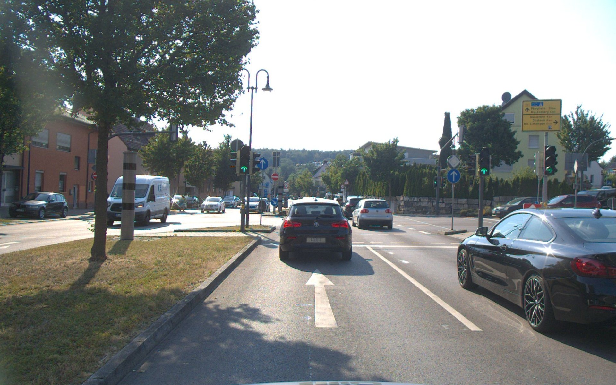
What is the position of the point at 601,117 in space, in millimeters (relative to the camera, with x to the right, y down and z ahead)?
(27801, -6563, 49874)

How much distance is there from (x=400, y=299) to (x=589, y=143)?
49.0m

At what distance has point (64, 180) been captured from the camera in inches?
1651

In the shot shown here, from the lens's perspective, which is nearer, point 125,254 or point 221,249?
point 125,254

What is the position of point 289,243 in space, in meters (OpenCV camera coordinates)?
(-0.53, 1.16, 11.74)

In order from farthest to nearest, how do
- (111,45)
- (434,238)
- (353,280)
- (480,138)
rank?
(480,138) → (434,238) → (353,280) → (111,45)

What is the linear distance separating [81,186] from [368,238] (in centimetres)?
3338

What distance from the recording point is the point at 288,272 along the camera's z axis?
10653 millimetres

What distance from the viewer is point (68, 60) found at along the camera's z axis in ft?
34.7

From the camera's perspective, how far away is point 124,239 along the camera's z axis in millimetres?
16322

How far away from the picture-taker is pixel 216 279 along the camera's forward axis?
8.64 metres

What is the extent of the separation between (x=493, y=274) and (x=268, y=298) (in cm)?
419

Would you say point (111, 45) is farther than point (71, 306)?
Yes

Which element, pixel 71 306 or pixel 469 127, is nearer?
pixel 71 306

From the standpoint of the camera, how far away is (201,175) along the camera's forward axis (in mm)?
69566

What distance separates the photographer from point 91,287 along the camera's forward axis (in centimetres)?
785

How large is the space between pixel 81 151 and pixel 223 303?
41.6m

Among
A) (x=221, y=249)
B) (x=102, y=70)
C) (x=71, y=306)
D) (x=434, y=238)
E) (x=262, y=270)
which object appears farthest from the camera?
(x=434, y=238)

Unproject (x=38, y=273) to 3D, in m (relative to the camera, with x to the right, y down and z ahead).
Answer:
(-4.83, 1.41, 9.11)

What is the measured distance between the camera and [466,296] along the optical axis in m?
8.10

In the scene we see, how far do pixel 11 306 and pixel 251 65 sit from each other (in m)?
6.65

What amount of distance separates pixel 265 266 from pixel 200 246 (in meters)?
3.75

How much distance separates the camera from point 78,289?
25.2 feet
